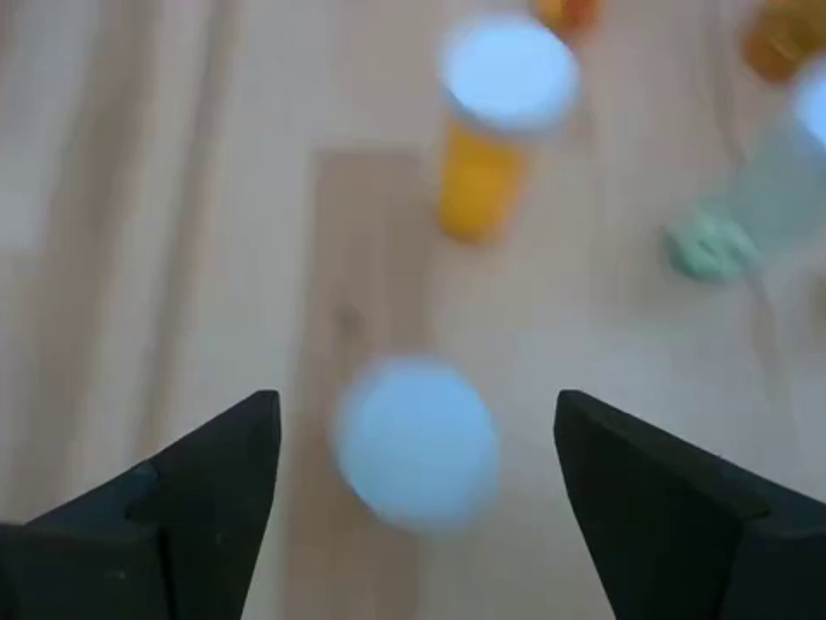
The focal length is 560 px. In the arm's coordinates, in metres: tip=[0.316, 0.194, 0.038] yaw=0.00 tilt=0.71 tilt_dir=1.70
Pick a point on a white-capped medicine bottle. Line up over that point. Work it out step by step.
White-capped medicine bottle: pixel (415, 441)
Going straight down, the gripper lands at: (408, 407)
Offset right in the image ≈ 0.001 m
Offset up in the image ≈ -0.009 m
Image right, in the arm's axes = (cos(yaw), sin(yaw)) = (cos(0.00), sin(0.00)) = (1.000, 0.000)
Image up, in the arm's axes = (-sin(yaw), cos(yaw)) = (0.000, 1.000)
Move = offset right · image right + offset up · image up = 0.001 · (1.000, 0.000) + (-0.009) · (0.000, 1.000) = (0.001, -0.009) m
Goal = tip + move = (0.316, 0.194) + (0.001, -0.009) = (0.317, 0.185) m
Length of the move = √(0.001² + (-0.009)²) = 0.009 m
Already lined up (within 0.02 m)? 0.009 < 0.02, so yes
